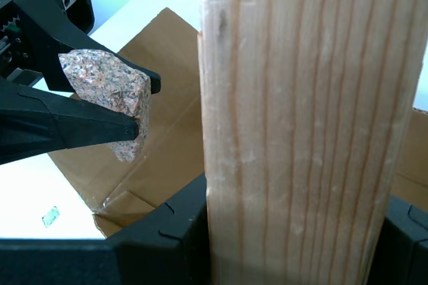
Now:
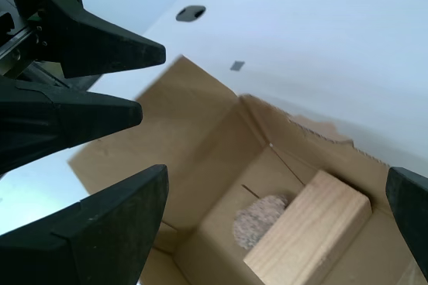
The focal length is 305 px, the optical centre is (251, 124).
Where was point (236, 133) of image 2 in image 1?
hidden
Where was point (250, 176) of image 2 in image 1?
hidden
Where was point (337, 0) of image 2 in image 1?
out of view
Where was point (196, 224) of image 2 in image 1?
hidden
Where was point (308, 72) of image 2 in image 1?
hidden
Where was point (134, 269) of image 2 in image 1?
on the gripper
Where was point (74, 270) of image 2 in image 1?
on the gripper
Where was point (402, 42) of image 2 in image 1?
hidden
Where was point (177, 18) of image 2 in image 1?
out of view
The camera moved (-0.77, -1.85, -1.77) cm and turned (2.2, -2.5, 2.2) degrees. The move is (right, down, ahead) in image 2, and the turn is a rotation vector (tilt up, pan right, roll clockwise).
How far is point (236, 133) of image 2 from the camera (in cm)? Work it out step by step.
Same point in image 1: hidden, so can't triangulate
Depth by eye ≈ 34.7 cm
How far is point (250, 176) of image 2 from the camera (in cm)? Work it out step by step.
Same point in image 1: hidden, so can't triangulate
Depth by eye ≈ 38.2 cm
